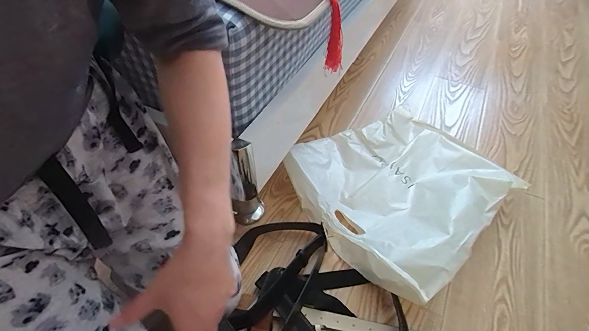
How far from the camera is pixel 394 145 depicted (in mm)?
868

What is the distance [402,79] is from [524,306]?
2.609 feet

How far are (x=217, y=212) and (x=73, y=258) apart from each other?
23.1 centimetres

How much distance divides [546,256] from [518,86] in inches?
26.50

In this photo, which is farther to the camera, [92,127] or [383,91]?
[383,91]

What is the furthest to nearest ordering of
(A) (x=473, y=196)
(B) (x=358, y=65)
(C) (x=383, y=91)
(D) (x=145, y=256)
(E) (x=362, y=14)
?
(E) (x=362, y=14), (B) (x=358, y=65), (C) (x=383, y=91), (A) (x=473, y=196), (D) (x=145, y=256)

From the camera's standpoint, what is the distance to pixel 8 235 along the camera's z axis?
14.71 inches

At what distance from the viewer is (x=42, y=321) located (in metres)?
0.387

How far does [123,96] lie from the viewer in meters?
0.488

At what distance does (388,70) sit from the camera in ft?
3.924

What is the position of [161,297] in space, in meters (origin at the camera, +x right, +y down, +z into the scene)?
(-0.137, 0.136, 0.329)

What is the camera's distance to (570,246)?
29.17 inches

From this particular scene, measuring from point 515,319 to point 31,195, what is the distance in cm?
81.6

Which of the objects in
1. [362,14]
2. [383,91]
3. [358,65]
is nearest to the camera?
[383,91]

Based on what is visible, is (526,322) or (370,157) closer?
(526,322)

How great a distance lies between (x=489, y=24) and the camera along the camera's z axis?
1390 millimetres

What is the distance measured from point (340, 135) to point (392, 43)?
642 mm

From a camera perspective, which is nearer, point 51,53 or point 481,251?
point 51,53

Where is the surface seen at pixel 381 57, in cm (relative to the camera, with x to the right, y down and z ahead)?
(33.7, -41.4, 124.1)

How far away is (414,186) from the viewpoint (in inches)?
30.84

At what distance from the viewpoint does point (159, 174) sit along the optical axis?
49.0 centimetres

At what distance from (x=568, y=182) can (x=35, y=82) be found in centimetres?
112.6

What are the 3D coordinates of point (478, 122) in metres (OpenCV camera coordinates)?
(0.584, -0.137, 1.023)
